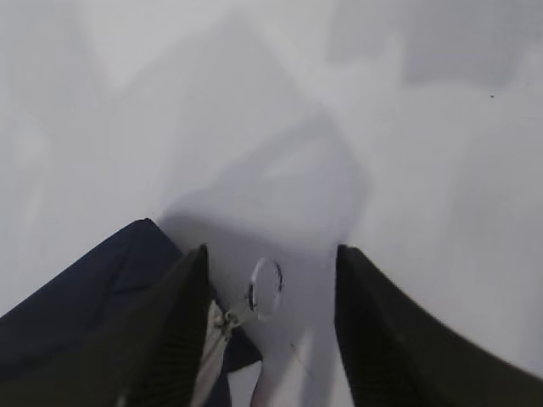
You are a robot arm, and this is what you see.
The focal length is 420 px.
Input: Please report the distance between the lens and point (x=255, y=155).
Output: ~25.7 centimeters.
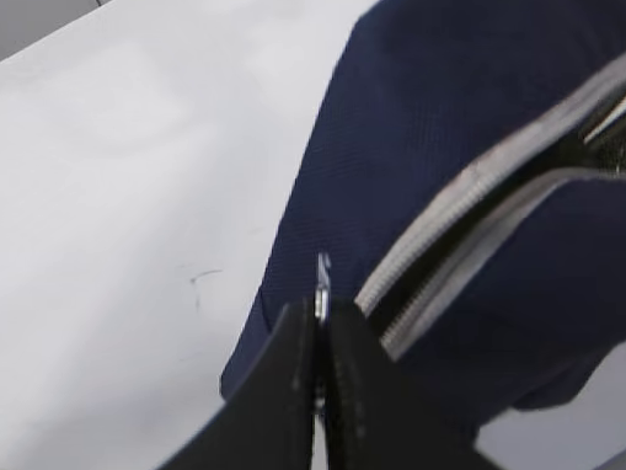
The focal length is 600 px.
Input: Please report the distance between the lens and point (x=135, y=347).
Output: ~39.2 centimeters.
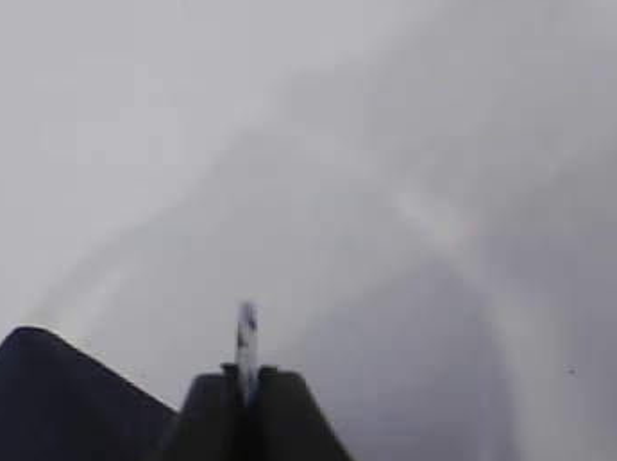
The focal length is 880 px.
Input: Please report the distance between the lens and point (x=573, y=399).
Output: ~33.3 centimeters.
